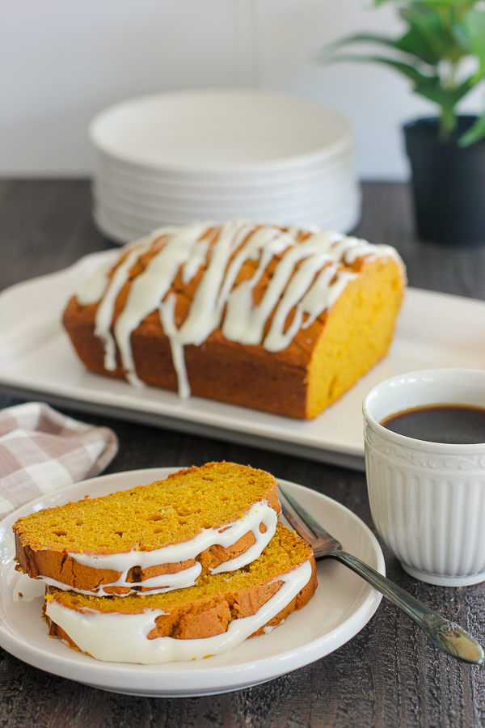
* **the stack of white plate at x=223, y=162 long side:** 20.1 cm
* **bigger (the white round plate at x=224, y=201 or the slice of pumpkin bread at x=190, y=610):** The white round plate
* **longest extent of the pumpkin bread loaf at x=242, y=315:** 19.4 cm
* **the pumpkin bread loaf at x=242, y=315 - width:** 10.7 cm
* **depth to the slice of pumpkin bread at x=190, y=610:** 47.3 cm
